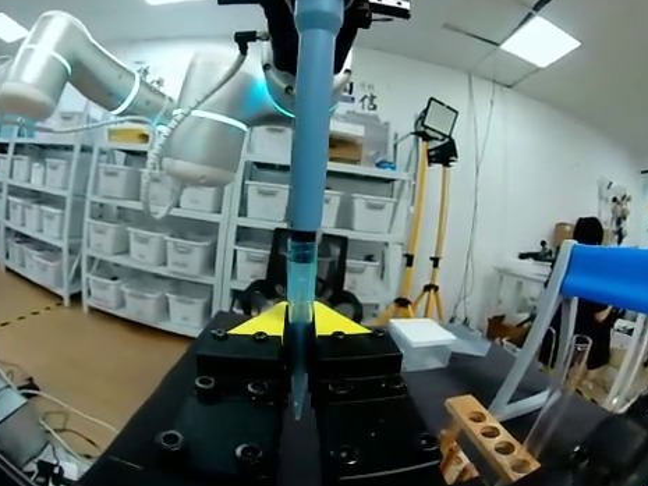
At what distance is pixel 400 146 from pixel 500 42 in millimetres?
1365

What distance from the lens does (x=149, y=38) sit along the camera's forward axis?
81.10 inches

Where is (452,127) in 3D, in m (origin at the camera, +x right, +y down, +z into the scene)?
(0.878, -0.740, 1.733)

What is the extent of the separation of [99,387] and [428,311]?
2.10 m

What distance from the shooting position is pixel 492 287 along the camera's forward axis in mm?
2556

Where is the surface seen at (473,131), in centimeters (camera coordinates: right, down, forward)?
(145.6, -100.4, 241.6)

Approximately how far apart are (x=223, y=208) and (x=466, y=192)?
2057 millimetres

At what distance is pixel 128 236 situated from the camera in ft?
6.18

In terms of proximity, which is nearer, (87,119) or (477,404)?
(477,404)

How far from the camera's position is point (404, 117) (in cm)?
234.9

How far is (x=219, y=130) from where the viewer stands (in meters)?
0.31

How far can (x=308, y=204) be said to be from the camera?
0.08 m

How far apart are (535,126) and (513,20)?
150.1 cm

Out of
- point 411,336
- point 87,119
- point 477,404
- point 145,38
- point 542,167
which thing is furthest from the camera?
point 542,167

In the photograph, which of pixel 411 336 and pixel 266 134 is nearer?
pixel 411 336

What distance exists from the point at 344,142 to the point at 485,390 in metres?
1.94

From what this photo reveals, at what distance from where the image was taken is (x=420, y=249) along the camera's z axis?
2407 millimetres

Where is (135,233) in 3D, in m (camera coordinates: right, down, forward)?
(-1.274, -0.025, 1.716)

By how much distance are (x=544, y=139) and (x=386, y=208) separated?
2406 millimetres

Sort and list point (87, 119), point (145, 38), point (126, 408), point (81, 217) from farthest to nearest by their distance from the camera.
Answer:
point (145, 38), point (81, 217), point (87, 119), point (126, 408)

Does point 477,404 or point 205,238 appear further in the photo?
point 205,238

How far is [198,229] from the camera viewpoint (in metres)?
2.09

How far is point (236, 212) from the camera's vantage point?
5.879ft
